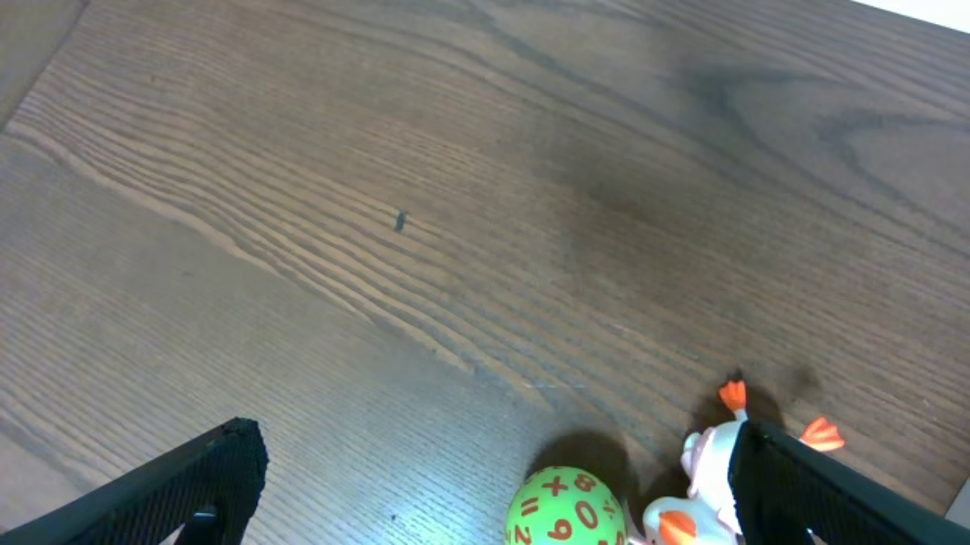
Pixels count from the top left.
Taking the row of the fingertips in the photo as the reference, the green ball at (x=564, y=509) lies below it.
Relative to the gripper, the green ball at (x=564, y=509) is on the right.
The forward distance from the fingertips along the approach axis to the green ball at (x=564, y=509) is 0.102 m.
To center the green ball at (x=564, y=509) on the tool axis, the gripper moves 0.040 m to the right and 0.148 m down.
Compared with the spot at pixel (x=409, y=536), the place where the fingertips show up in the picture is higher.
